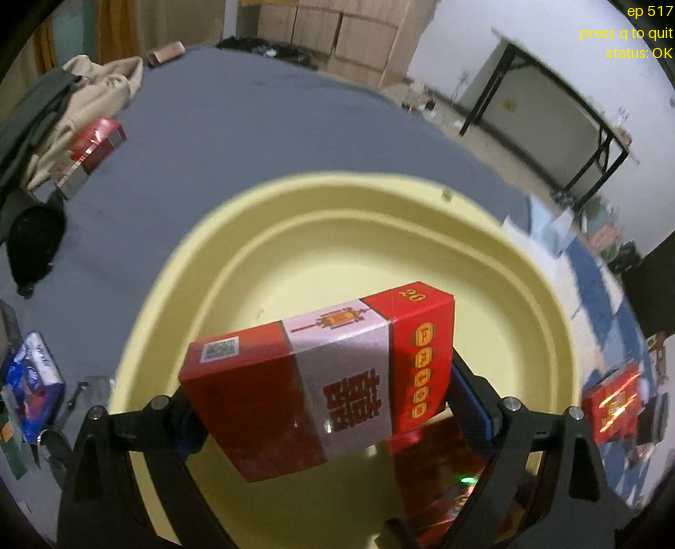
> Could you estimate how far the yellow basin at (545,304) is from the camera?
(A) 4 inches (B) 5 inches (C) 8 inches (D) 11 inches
(B)
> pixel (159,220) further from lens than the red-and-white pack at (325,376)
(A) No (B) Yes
(B)
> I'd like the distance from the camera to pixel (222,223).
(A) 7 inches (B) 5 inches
(B)
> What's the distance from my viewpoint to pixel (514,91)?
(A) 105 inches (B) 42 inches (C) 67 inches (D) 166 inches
(B)
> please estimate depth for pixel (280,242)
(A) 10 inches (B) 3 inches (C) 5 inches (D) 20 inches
(C)
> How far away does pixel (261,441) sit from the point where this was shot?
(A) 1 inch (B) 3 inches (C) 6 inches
(B)
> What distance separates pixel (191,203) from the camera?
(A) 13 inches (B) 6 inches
(B)
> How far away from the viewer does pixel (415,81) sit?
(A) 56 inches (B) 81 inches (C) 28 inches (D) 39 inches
(A)
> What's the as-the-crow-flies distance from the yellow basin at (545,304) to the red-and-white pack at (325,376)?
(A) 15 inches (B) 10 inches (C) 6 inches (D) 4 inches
(C)
